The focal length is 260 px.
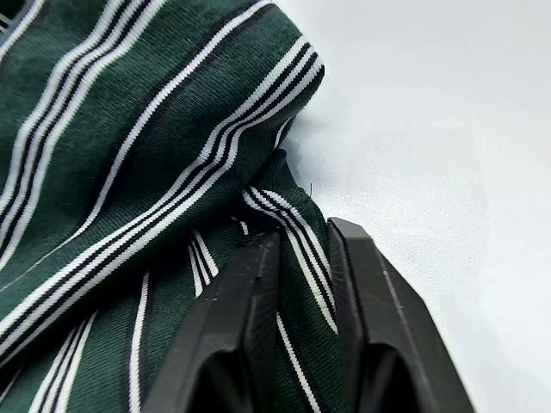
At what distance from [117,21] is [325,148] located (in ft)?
0.29

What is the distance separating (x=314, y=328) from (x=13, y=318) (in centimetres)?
8.9

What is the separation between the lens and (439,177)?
112mm

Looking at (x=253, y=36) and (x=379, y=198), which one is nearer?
(x=253, y=36)

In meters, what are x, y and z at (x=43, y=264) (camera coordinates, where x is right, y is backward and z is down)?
(-0.074, -0.080, 0.014)

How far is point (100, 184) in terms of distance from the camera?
83mm

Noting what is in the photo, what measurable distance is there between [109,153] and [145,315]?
51 mm

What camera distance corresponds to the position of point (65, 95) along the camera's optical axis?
8.2 cm

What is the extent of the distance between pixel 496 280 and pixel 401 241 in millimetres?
35

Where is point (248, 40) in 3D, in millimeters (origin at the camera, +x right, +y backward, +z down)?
(-11, -80, -55)

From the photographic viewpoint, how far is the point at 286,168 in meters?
0.11

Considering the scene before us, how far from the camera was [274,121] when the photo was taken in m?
0.09

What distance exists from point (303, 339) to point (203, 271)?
4.0 centimetres

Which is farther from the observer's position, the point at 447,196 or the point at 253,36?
the point at 447,196

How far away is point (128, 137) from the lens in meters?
0.08

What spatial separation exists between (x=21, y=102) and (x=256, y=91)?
0.08 meters

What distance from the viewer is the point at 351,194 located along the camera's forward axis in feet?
0.37

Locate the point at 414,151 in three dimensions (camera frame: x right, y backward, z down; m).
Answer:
(0.059, -0.118, -0.031)

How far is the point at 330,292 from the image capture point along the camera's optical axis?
87 mm

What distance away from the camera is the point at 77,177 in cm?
8.3
